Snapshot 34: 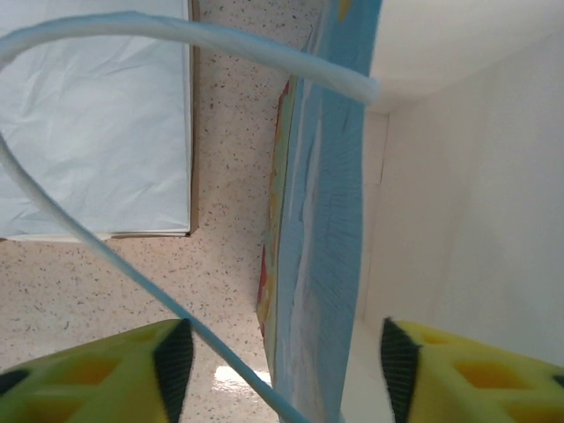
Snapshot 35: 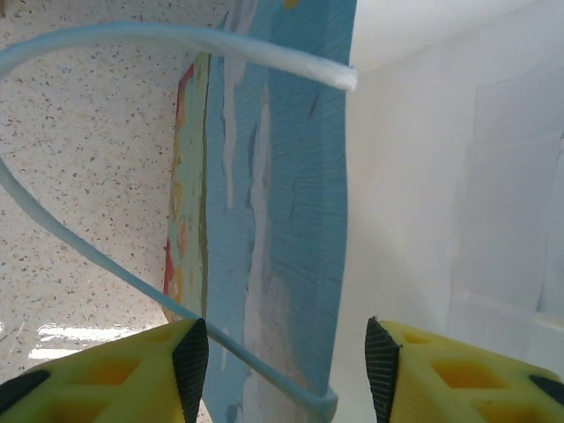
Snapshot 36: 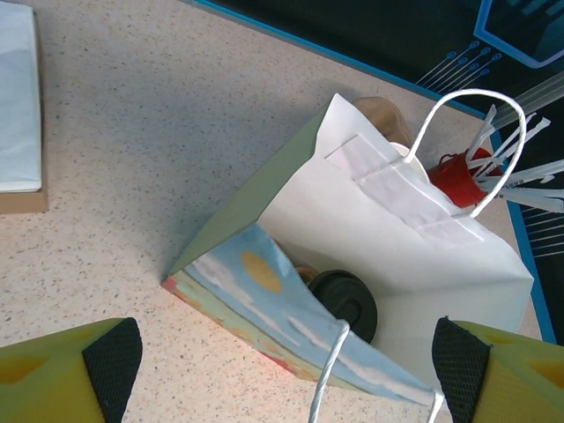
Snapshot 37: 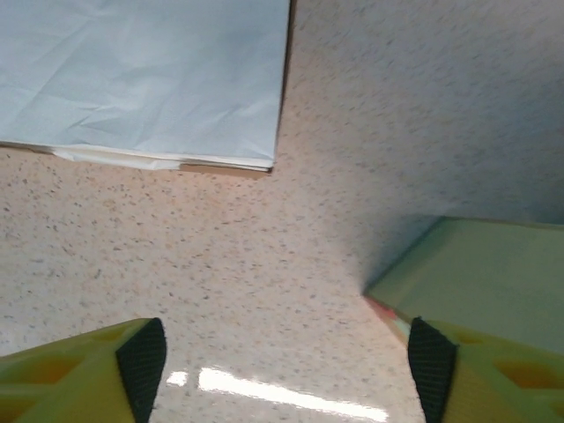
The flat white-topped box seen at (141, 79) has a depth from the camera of 8.4 inches.
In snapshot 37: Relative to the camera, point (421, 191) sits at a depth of 12.7 inches.
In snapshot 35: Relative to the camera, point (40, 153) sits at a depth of 10.5 inches.
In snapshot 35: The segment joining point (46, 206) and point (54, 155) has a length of 1.6 inches.
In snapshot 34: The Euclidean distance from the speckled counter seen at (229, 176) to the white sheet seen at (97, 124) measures 4.6 inches.
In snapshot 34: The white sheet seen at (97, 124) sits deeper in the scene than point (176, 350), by 6.7 inches.
